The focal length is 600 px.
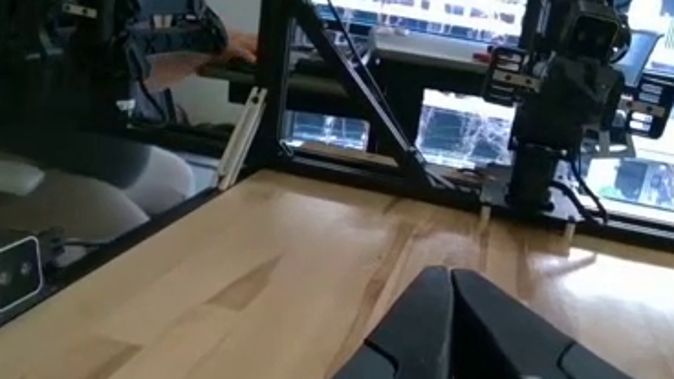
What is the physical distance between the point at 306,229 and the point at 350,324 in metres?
0.19

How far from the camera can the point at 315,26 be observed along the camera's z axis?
754 mm

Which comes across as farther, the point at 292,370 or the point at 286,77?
the point at 286,77

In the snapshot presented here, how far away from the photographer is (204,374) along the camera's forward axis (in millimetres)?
394

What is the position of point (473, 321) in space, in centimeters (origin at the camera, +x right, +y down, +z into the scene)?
(1.9, 1.9, 8.2)

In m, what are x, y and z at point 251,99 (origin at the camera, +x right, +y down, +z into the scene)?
(-0.107, -0.116, 0.783)

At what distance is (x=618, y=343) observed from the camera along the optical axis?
1.582 ft

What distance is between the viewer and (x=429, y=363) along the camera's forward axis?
0.223 feet

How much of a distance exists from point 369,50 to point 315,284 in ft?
2.31

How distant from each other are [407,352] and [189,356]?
36.6cm

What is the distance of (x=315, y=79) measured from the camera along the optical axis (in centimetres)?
91.8

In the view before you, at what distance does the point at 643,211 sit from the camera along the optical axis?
2.590 ft

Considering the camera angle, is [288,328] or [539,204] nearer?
[288,328]

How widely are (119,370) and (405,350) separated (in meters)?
0.36

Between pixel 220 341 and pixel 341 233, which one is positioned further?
pixel 341 233

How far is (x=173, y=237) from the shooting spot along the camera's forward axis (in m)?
0.59

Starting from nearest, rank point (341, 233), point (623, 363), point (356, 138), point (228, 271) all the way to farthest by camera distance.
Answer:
point (623, 363) → point (228, 271) → point (341, 233) → point (356, 138)

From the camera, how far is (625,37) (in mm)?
548

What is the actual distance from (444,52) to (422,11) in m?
2.32

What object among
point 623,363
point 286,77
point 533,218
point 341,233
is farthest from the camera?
point 286,77

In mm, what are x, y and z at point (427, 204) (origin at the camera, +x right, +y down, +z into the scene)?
(119, 19, 763)

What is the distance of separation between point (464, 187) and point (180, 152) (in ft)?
1.31

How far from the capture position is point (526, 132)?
71.3cm
